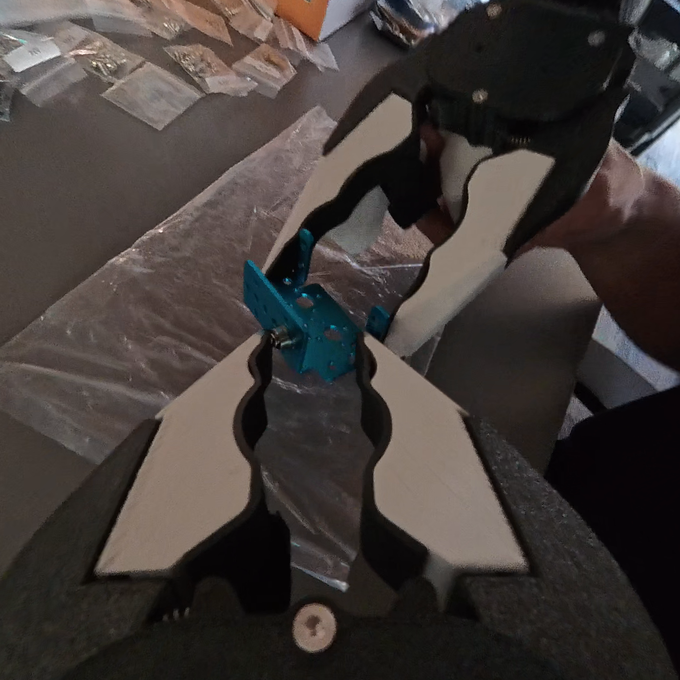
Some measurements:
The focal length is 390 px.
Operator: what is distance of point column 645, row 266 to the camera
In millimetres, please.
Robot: about 268 millimetres
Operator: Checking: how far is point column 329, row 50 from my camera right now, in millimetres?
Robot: about 402 millimetres
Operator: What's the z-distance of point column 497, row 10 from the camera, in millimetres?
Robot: about 180 millimetres
